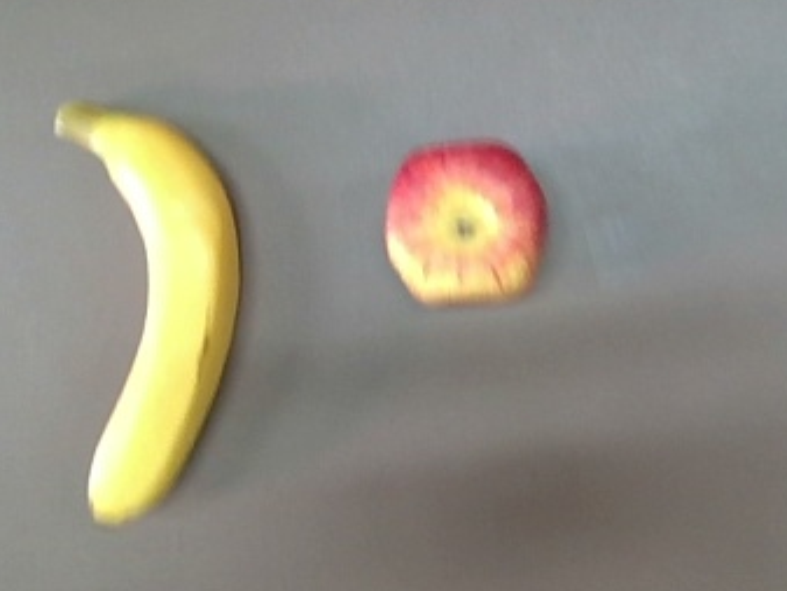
Q1. What distance is the banana at (173, 195) from the camera at? No need to be exact.
A1. About 389mm.

Q2. For a 90mm opening, is the apple at (465, 218) narrow enough? (Y/N)
A2. Y

Q3. how far apart the apple at (465, 218) and the banana at (173, 195)
No need to be exact.
A3. They're about 130mm apart.

